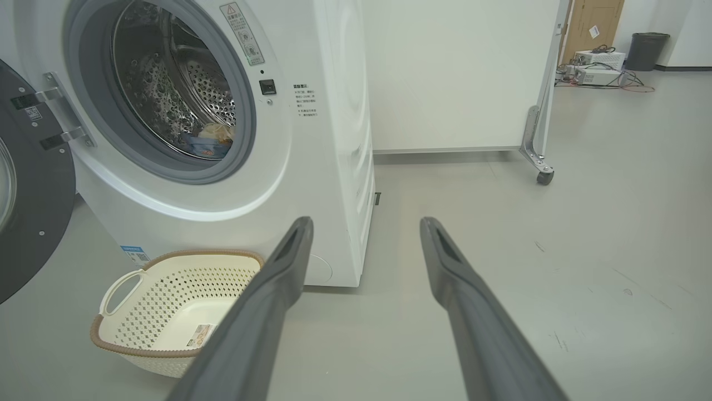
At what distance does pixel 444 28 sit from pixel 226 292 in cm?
100.3

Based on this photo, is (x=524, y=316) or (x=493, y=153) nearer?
(x=524, y=316)

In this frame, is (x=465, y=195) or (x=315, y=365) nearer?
(x=315, y=365)

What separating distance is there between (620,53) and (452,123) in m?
2.275

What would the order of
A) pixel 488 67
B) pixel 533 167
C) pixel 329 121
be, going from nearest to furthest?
pixel 329 121 → pixel 488 67 → pixel 533 167

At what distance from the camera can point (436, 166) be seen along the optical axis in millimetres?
1169

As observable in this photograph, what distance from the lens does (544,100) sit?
95.5 cm

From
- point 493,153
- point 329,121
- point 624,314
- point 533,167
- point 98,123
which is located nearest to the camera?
point 329,121

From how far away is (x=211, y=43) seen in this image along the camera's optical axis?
380 mm

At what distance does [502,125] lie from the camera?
1.017 meters

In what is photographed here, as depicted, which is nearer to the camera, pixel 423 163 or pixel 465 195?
pixel 465 195

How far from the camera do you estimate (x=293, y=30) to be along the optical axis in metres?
0.351

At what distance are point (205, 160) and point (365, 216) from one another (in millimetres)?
391

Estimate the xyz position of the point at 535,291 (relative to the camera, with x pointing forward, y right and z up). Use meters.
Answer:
(0.623, 0.413, -0.168)

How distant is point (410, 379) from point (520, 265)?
16.11 inches

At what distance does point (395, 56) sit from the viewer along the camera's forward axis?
924 millimetres

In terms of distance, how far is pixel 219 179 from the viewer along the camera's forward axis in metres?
0.518

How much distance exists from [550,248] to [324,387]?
0.667 meters

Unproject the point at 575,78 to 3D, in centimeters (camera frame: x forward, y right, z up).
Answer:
(206.0, 169.7, 107.8)

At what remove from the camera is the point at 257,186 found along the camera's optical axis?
52.1 centimetres

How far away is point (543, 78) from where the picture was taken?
0.907 meters

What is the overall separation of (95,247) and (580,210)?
5.246 feet

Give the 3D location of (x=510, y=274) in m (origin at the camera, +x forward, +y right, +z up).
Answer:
(0.672, 0.383, -0.137)
